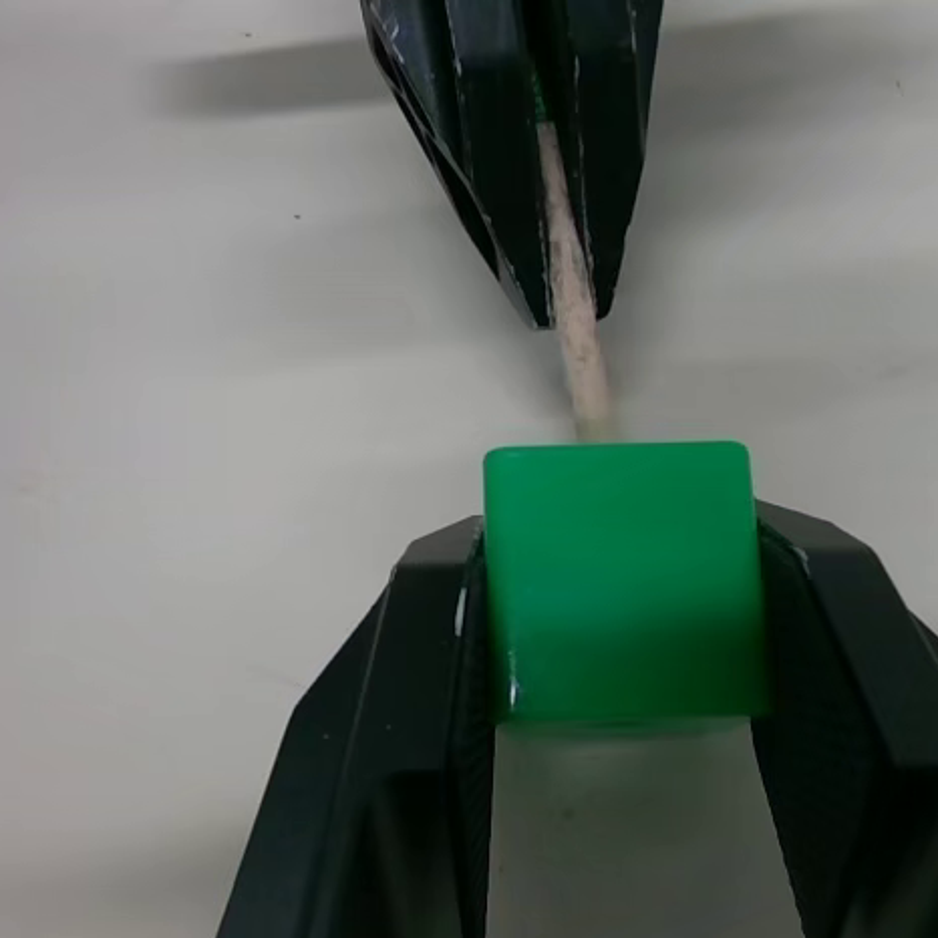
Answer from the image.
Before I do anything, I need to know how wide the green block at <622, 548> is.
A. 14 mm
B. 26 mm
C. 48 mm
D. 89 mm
B.
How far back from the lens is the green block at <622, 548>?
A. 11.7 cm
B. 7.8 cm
B.
